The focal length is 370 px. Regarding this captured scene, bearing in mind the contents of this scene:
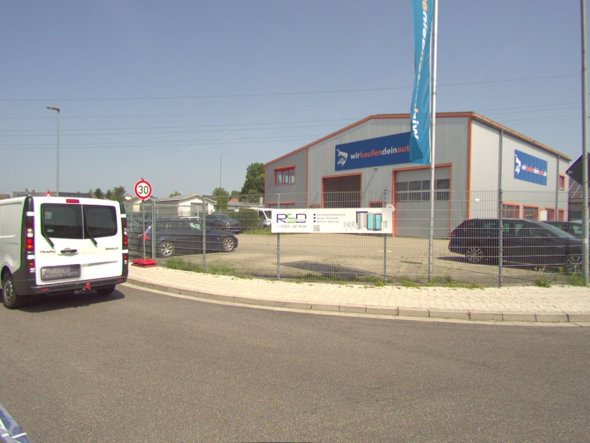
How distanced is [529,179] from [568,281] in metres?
25.0

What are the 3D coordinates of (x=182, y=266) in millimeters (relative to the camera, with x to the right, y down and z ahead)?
(-3321, 1302, 10754)

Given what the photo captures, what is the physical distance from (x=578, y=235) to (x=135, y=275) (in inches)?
381

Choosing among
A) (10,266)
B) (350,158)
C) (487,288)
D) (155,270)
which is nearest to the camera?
(10,266)

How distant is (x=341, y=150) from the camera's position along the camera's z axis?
29.6 meters

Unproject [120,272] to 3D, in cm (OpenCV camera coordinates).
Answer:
(-318, 91, 660)

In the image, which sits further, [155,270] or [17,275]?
[155,270]

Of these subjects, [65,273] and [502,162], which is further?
[502,162]

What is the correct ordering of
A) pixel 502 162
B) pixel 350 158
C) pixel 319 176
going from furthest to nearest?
pixel 319 176, pixel 350 158, pixel 502 162

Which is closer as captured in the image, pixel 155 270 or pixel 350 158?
pixel 155 270

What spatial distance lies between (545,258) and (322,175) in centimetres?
2353

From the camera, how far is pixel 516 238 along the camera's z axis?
830 centimetres

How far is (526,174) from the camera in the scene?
28887 millimetres

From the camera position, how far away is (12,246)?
609 centimetres

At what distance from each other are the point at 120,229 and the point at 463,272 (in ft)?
28.4

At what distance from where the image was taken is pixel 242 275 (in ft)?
31.0

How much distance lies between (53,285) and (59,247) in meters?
0.59

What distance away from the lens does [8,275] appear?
620 cm

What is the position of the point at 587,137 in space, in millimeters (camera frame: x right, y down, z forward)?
(6397, -1779, 8299)

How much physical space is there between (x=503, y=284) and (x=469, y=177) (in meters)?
15.7

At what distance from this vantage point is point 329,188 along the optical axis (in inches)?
1365

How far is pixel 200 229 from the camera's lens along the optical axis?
10.1 m

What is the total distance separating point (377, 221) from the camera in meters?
8.22
